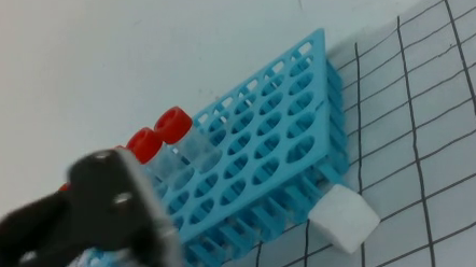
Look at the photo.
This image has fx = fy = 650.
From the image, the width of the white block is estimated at 4 centimeters.
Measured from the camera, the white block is 39 centimeters away.
